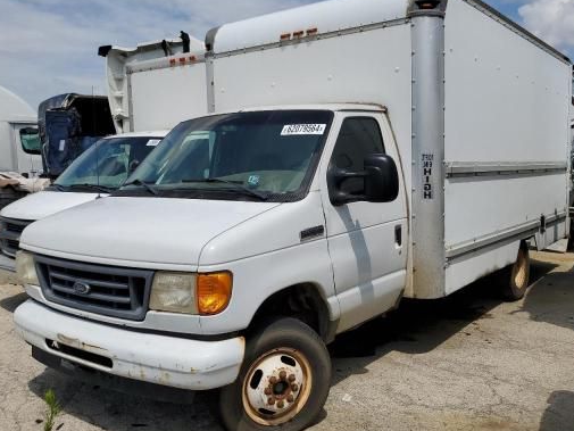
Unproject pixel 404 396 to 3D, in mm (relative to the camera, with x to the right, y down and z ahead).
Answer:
(866, 1336, 4481)

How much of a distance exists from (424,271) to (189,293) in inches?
90.7

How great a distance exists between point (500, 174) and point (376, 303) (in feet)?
8.18

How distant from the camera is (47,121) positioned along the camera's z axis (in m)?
11.7

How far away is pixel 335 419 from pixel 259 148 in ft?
6.53

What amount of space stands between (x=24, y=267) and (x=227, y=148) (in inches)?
65.9

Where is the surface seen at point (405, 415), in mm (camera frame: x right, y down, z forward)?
(813, 1375, 4165)

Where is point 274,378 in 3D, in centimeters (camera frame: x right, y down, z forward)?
(-8, 101, 377)

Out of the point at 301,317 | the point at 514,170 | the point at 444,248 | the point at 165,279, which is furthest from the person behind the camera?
the point at 514,170

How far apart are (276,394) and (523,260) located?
4787mm

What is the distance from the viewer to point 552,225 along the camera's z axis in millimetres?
8321

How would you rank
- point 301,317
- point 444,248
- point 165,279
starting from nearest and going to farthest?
point 165,279 → point 301,317 → point 444,248

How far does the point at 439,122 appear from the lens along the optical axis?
485 cm

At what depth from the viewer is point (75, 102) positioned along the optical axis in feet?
38.1

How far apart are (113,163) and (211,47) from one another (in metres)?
2.07

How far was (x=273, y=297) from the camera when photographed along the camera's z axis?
3.90 metres

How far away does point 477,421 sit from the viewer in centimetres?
406

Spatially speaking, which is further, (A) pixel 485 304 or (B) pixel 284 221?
(A) pixel 485 304

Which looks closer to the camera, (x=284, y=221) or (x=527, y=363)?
(x=284, y=221)

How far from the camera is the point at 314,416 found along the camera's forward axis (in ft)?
13.0

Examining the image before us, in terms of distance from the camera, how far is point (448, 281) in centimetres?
506

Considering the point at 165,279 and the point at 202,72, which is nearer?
the point at 165,279

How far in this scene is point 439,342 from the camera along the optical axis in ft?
18.8
